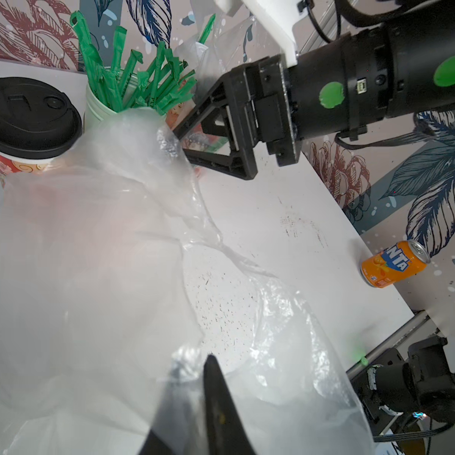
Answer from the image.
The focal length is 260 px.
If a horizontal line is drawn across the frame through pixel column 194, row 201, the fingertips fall below it.
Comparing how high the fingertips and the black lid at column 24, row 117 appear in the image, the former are lower.
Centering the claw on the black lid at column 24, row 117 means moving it 14.6 centimetres left and 6.4 centimetres up.
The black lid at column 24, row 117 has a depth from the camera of 22.2 centimetres.
